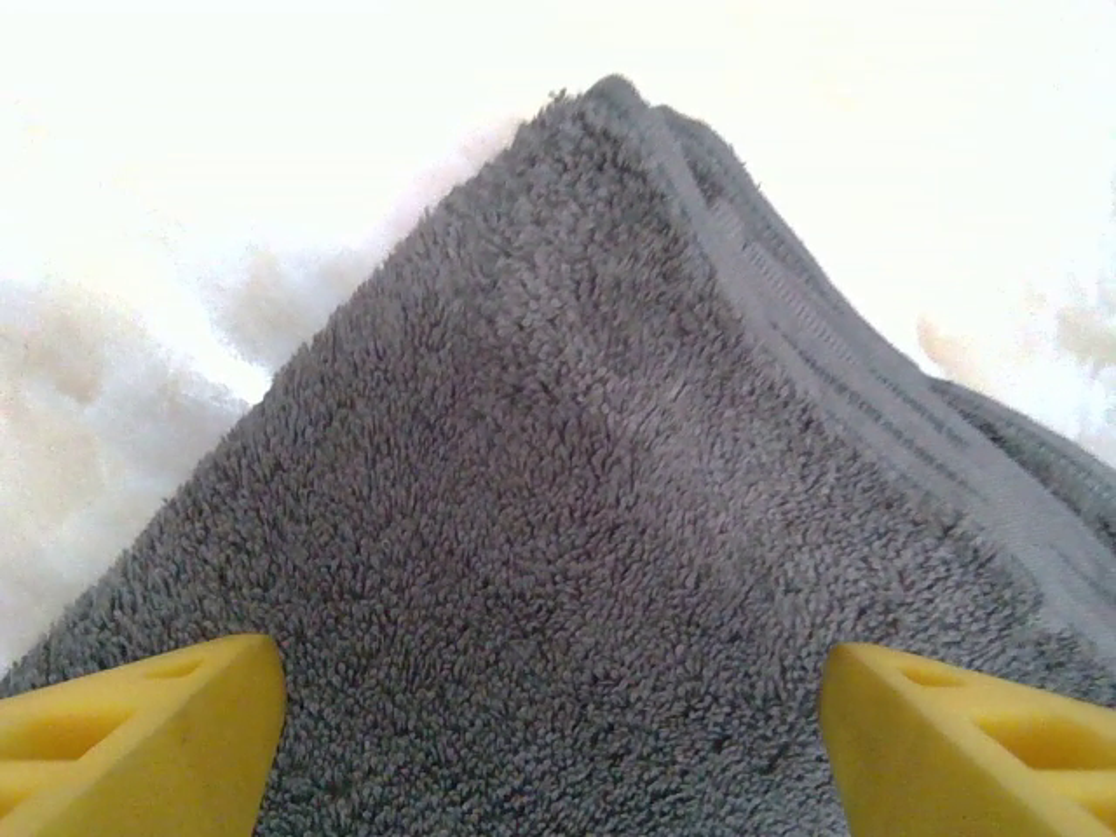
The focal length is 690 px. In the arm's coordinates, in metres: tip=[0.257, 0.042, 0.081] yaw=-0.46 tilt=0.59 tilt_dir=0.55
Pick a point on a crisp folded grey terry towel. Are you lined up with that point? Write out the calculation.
Crisp folded grey terry towel: pixel (558, 525)
Going straight down, the gripper lands at: (467, 598)
Offset right in the image ≈ 0.019 m
Offset up in the image ≈ 0.015 m
Image right, in the arm's axes = (cos(yaw), sin(yaw)) = (cos(-0.46), sin(-0.46)) = (0.896, -0.444)
Image up, in the arm's axes = (-sin(yaw), cos(yaw)) = (0.444, 0.896)
Move = offset right × image right + offset up × image up = 0.019 × (0.896, -0.444) + 0.015 × (0.444, 0.896) = (0.024, 0.005) m
New position = tip + move = (0.257, 0.042) + (0.024, 0.005) = (0.281, 0.047) m
Length of the move = √(0.024² + 0.005²) = 0.025 m
Lined up (within 0.02 m)? 0.025 ≥ 0.02, so no
